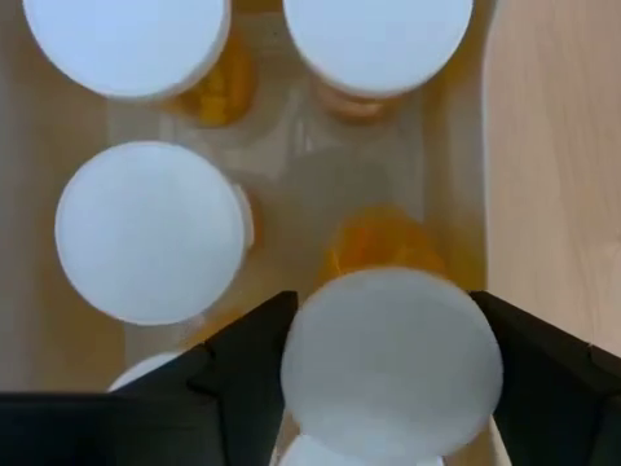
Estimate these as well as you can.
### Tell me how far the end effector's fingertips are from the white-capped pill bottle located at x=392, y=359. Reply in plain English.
Straight-line range from the fingertips to the white-capped pill bottle located at x=392, y=359: 0.033 m.

